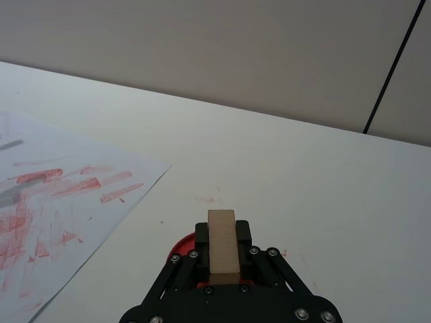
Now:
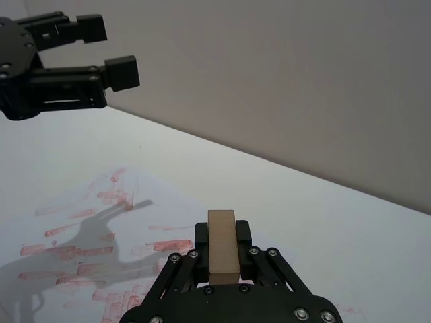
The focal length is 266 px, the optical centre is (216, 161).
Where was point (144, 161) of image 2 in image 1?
[20, 105]
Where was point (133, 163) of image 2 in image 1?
[6, 109]
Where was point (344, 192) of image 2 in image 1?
[230, 111]
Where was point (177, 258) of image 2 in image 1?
on the gripper
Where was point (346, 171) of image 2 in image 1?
[231, 91]
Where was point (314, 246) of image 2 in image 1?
[191, 158]
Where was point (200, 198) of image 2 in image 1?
[79, 132]
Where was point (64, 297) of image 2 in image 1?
out of view
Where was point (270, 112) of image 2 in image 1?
[151, 38]
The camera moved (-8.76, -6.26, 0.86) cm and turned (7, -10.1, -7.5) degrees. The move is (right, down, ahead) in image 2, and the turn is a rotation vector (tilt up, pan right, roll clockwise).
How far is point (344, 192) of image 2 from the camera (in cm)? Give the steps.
Match in image 1: (230, 111)
Lens distortion: small
Without the rotation = (230, 111) rotated by (-7, 10.1, 7.5) degrees = (282, 149)
Disparity in x = 282 - 344 = -62 px
Pixels from centre = 282 - 216 = 66 px
Depth = (focal length · move right - pixels from centre · move ahead) / disparity = (266 · (-8.76) - 66 · 0.86) / (-62) = (-2330.16 - 56.76) / (-62) = -2386.92 / (-62) = 38.5 cm
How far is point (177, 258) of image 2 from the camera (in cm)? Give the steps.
Match in image 1: it moves with the camera, so can't triangulate
Depth ≈ 14.1 cm
